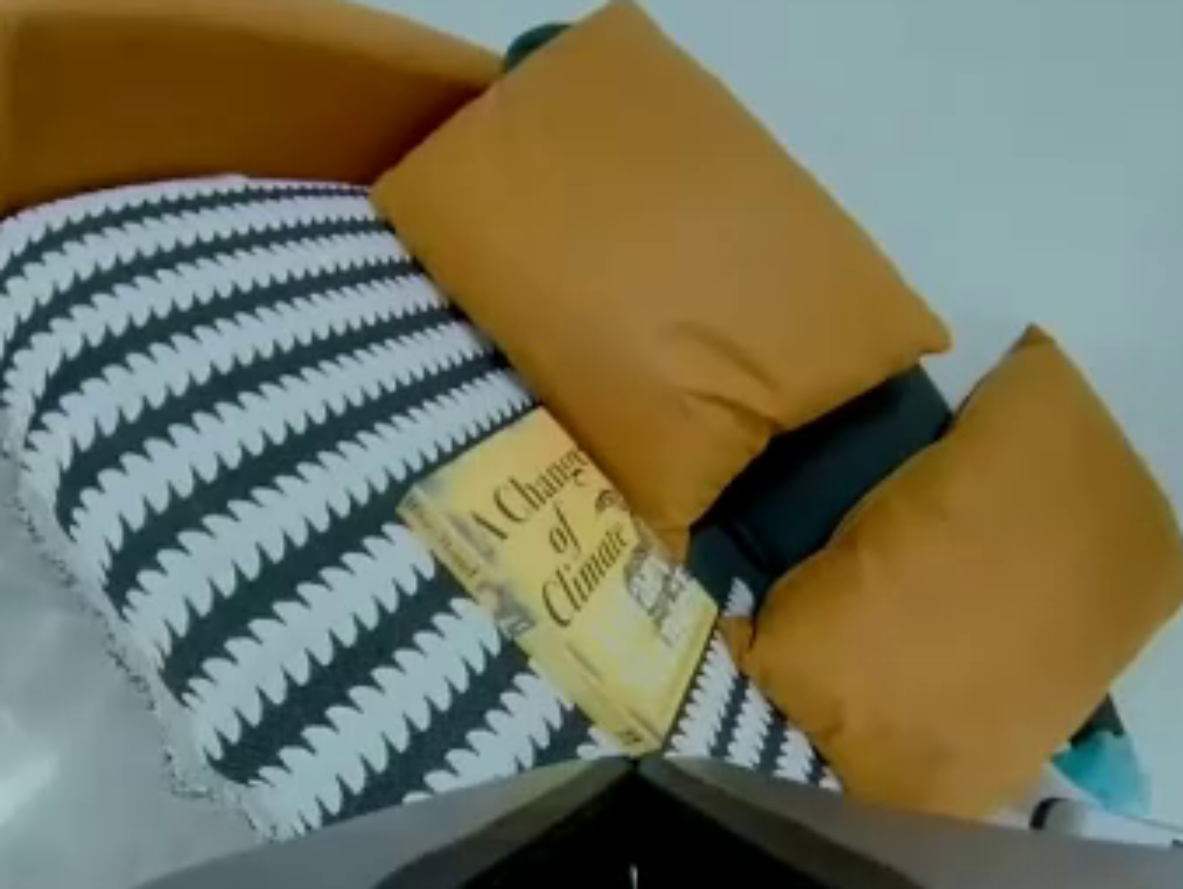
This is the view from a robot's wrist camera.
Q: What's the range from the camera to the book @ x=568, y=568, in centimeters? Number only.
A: 36
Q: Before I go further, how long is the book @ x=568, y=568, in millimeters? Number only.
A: 235
